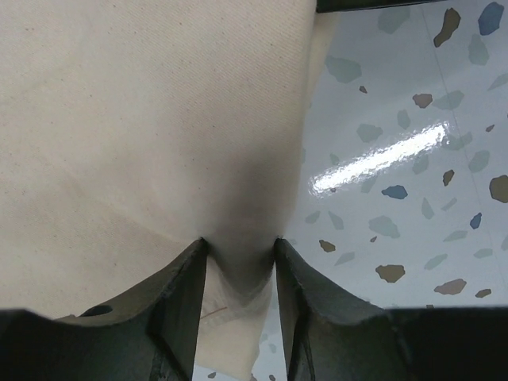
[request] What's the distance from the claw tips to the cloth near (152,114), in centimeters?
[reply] About 7.6 centimeters.
